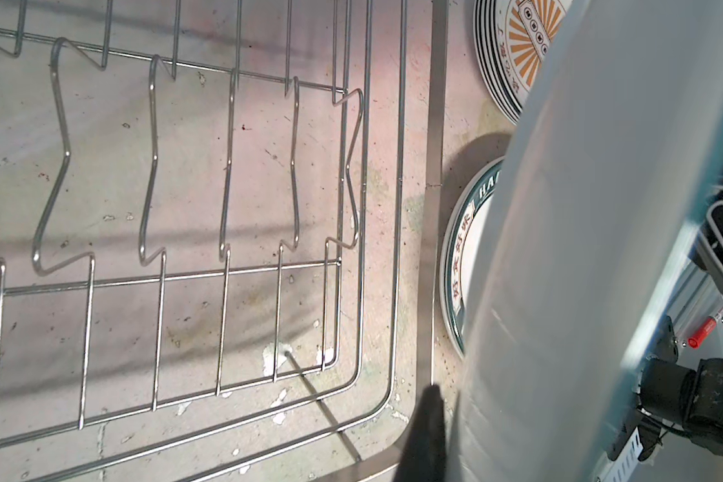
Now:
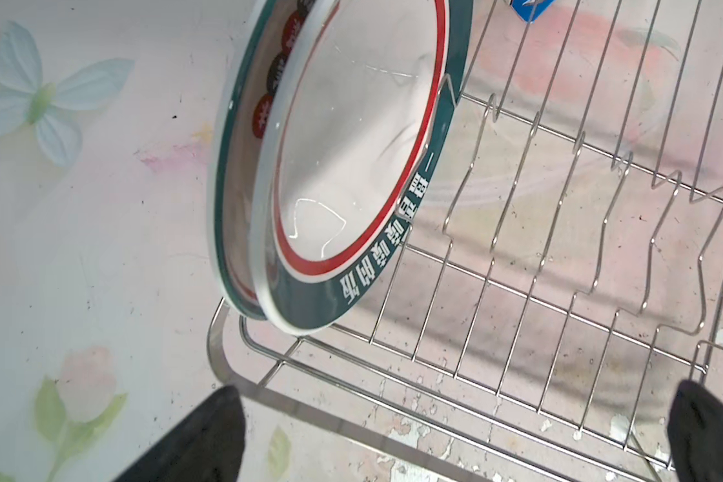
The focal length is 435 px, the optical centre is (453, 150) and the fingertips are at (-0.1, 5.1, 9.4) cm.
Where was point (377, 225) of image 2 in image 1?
out of view
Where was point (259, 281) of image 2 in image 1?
out of view
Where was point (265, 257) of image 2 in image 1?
out of view
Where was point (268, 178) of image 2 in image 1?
out of view
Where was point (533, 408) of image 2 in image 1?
[153, 407]
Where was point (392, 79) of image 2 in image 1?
out of view
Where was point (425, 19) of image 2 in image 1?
out of view
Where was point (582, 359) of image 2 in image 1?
[210, 311]
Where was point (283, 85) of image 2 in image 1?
out of view
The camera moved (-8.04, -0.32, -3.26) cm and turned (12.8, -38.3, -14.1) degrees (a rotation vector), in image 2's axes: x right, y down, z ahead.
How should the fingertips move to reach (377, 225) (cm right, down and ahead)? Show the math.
In image 1: out of view, so can't triangulate
Depth by eye ≈ 25.8 cm
Right of the camera ≈ -4.5 cm
Down from the camera ≈ 4.1 cm
From the fingertips = (right, down, depth) - fingertips = (-4.5, 4.1, 25.8) - (-0.1, 5.1, 9.4) = (-4.4, -1.0, 16.4) cm
Is that point where the fingertips would close? no
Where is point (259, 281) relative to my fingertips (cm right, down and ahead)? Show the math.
In image 1: out of view, so can't triangulate
Depth by eye ≈ 14.9 cm
Right of the camera ≈ -6.6 cm
Down from the camera ≈ 4.1 cm
From the fingertips = (right, down, depth) - fingertips = (-6.6, 4.1, 14.9) - (-0.1, 5.1, 9.4) = (-6.5, -1.0, 5.5) cm
Is that point where the fingertips would close? no
